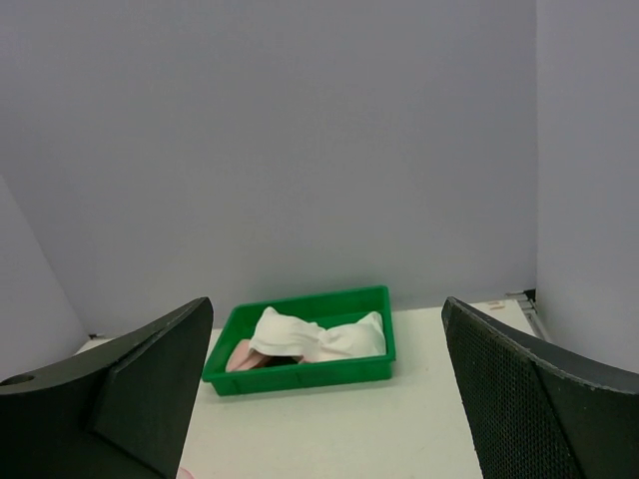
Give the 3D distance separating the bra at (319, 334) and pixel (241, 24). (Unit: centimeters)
About 60.6 centimeters, straight-line.
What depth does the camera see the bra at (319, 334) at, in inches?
It's roughly 30.8 inches from the lens.
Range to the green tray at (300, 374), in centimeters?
It's 71.9 centimeters away.
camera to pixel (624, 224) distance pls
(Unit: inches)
Maybe 19.2 inches.
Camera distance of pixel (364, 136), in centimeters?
Roughly 77.8 centimeters.
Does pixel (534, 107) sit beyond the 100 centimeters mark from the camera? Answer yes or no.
no
